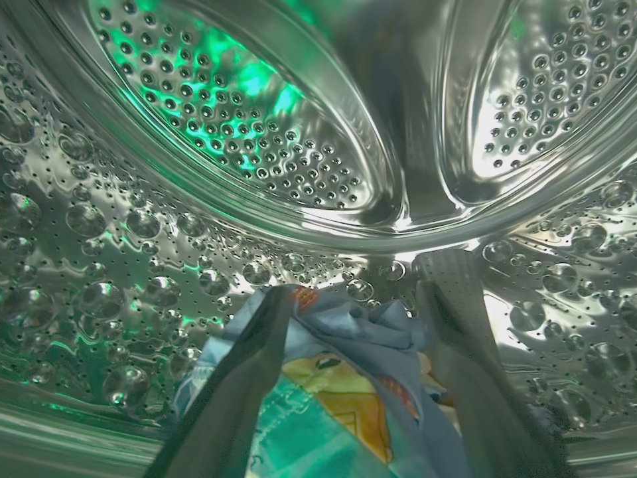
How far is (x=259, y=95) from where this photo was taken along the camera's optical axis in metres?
0.266

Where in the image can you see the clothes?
(348,371)

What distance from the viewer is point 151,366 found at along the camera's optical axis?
211mm

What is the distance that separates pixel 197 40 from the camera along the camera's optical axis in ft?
0.796

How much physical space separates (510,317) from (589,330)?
0.050m

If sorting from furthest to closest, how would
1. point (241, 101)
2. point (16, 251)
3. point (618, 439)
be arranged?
point (241, 101), point (16, 251), point (618, 439)

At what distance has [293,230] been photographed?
0.332 m

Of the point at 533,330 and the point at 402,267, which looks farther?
the point at 402,267

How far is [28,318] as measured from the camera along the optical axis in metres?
0.187

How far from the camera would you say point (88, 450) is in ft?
0.485

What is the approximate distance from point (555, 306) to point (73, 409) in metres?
0.298

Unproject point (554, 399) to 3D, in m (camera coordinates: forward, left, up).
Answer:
(0.180, -0.145, -0.099)

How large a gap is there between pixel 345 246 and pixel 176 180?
0.165 metres

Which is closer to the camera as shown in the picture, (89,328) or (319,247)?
(89,328)

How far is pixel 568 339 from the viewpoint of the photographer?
19.5cm

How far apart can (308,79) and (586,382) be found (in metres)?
0.279

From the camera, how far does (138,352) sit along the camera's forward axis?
213 millimetres

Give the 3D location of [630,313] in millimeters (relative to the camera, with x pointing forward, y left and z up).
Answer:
(176, -191, -45)
